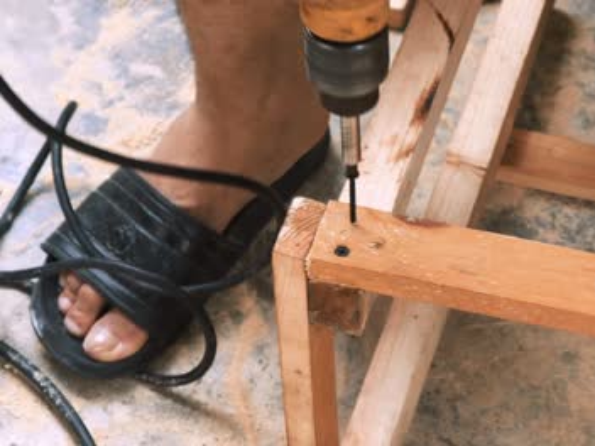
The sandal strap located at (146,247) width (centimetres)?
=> 8.9 cm.
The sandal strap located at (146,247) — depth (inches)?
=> 38.6 in.
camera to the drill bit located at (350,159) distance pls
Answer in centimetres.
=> 69.4 cm.
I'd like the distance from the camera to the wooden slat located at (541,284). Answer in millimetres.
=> 694 mm.
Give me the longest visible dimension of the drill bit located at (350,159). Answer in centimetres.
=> 5.6 cm.
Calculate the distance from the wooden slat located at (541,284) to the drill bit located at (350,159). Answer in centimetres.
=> 12.2 cm.
